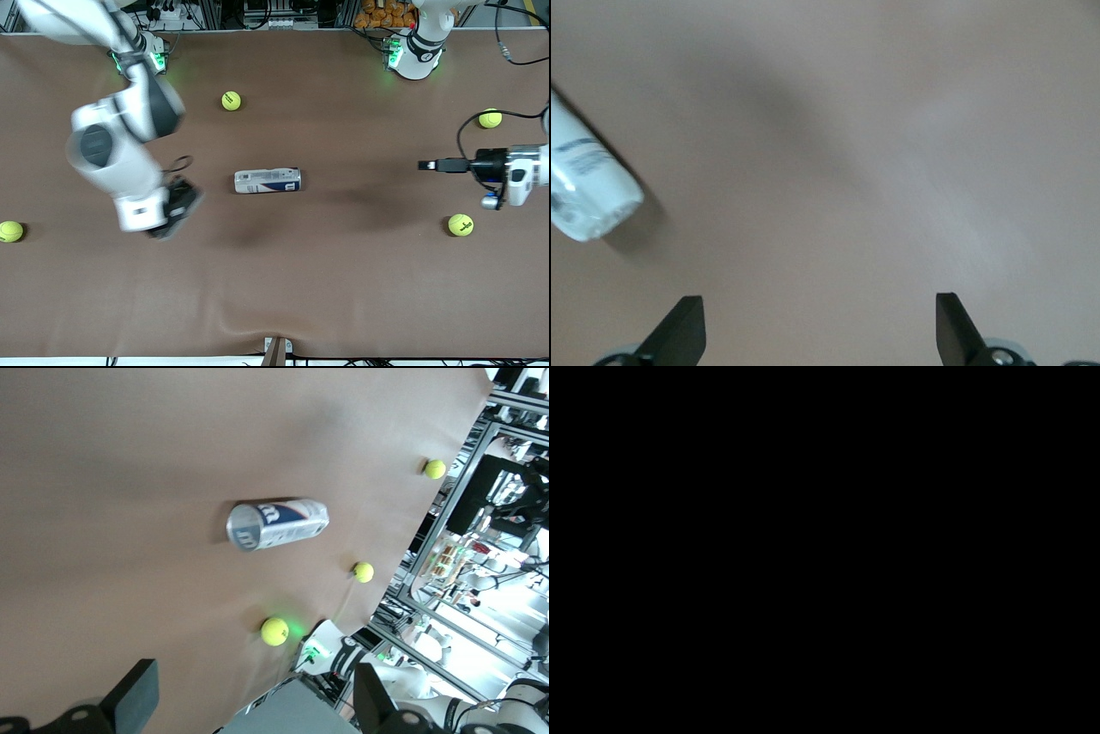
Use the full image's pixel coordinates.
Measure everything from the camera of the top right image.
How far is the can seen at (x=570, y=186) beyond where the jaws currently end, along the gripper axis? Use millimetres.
181 mm from the fingertips.
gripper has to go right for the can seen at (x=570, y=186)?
no
